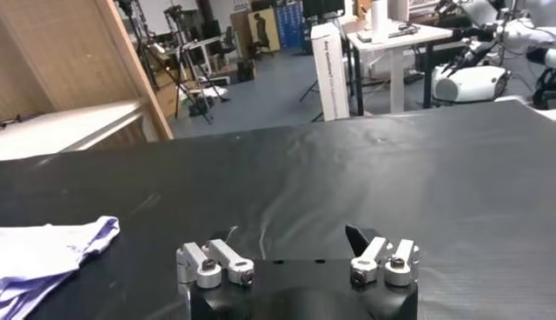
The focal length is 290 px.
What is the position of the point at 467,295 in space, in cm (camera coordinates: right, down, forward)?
(15.1, 10.4, 22.8)

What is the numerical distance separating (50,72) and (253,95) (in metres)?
2.887

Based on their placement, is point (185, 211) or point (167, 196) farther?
point (167, 196)

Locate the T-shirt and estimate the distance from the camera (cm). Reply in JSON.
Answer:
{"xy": [47, 252], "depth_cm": 35.1}

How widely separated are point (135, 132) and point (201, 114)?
98.95 inches

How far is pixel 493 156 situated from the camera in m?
0.377

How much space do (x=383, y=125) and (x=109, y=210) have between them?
1.609 ft

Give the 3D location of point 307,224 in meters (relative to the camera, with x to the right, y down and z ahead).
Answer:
(0.032, 0.070, 0.339)

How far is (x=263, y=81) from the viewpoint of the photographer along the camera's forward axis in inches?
193.99

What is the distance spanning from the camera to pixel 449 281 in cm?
24.1

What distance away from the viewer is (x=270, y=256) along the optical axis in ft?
1.004

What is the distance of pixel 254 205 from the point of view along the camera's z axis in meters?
0.393

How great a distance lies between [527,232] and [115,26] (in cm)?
130.8

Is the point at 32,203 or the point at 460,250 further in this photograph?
the point at 32,203

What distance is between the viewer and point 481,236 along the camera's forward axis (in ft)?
0.896

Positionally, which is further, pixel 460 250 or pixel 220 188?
pixel 220 188

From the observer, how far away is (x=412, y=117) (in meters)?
0.526

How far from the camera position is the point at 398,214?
1.058 ft
